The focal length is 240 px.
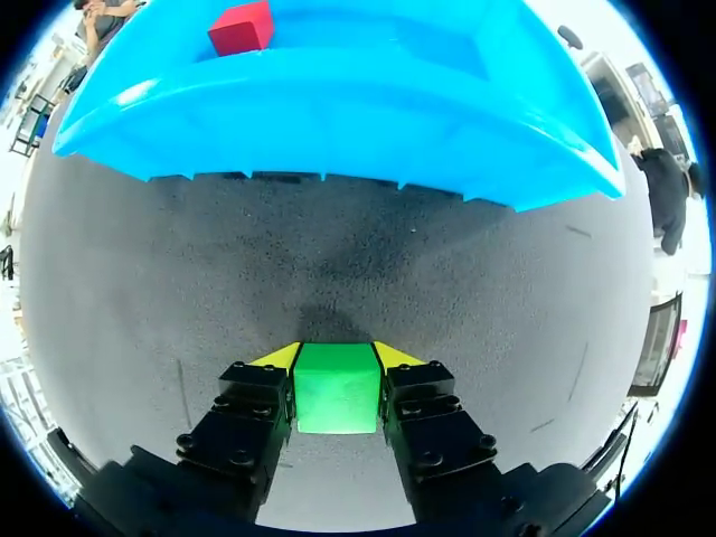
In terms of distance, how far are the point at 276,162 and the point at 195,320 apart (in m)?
0.09

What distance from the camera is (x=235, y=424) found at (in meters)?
0.05

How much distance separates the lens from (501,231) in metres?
0.10

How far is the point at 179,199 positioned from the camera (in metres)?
0.10

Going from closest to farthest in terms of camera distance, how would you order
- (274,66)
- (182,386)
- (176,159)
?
1. (274,66)
2. (176,159)
3. (182,386)

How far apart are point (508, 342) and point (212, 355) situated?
0.523 ft

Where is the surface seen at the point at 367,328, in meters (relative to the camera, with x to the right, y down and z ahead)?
(0.010, 0.030, 0.102)

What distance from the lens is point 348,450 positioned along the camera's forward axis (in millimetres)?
101

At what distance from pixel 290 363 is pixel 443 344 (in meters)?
0.07

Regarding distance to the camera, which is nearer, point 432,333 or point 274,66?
point 274,66

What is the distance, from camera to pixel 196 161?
80 millimetres

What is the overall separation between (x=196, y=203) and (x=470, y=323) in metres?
0.15

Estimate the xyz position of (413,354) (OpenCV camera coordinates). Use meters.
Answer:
(0.032, 0.044, 0.103)

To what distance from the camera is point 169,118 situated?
41mm

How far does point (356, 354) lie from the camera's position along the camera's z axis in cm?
8.8

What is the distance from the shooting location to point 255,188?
10.0 centimetres

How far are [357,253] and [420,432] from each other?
7.4cm

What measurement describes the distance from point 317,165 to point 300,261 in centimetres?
4.1

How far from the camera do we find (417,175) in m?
0.09

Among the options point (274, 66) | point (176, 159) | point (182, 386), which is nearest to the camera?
point (274, 66)

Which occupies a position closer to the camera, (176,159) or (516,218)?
(176,159)

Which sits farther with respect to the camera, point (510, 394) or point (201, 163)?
point (510, 394)

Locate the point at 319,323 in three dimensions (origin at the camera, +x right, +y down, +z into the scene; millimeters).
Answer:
(-11, 28, 101)
